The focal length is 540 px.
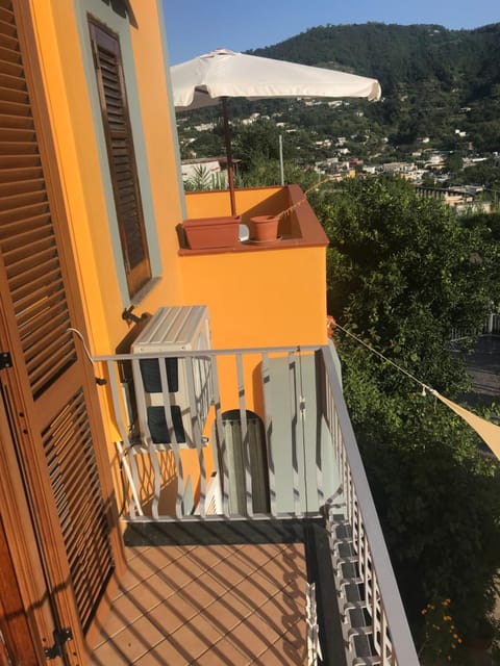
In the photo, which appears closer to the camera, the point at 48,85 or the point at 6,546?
the point at 6,546

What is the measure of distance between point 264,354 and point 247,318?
2122 millimetres

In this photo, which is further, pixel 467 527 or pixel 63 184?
pixel 467 527

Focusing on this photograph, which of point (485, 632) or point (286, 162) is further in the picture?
point (286, 162)

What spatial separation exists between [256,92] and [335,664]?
4.79m

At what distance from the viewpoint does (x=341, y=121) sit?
55062 mm

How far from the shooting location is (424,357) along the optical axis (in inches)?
468

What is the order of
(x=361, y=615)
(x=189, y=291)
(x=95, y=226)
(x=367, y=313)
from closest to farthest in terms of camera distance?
(x=361, y=615) → (x=95, y=226) → (x=189, y=291) → (x=367, y=313)

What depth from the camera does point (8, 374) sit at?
171 centimetres

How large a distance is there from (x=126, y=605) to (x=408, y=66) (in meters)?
84.8

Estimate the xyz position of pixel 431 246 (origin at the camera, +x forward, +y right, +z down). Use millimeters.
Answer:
(11539, 3901, -1867)

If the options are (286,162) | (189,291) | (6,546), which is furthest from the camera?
(286,162)

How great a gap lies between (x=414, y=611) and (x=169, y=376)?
8.00 meters

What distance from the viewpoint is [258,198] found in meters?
8.22

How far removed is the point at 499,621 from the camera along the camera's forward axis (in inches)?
346

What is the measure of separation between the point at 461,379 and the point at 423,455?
3.86 metres

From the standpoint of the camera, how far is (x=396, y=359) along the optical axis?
11750 millimetres

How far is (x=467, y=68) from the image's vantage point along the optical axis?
2557 inches

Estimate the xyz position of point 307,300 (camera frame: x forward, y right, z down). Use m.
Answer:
(4.68, 0.50, -0.29)

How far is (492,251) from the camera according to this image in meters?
11.8

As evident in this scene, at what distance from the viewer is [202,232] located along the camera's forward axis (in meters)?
4.80

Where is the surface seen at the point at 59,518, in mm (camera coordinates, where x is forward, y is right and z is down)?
(1988, -703, 688)

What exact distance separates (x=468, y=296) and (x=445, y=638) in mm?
6857
